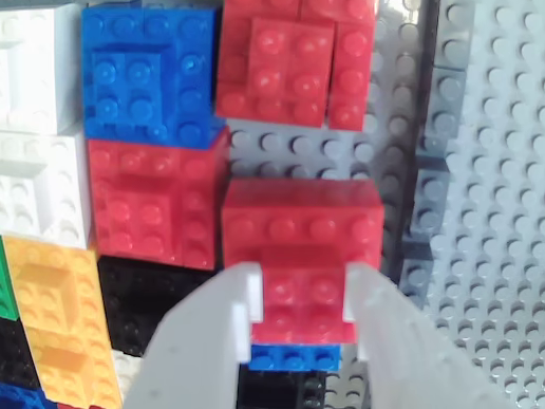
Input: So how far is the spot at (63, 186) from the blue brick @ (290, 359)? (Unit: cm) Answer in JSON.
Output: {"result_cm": 8.3}
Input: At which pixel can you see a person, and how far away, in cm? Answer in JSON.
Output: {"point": null, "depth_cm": null}
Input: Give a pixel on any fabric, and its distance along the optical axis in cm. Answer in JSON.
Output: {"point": null, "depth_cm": null}
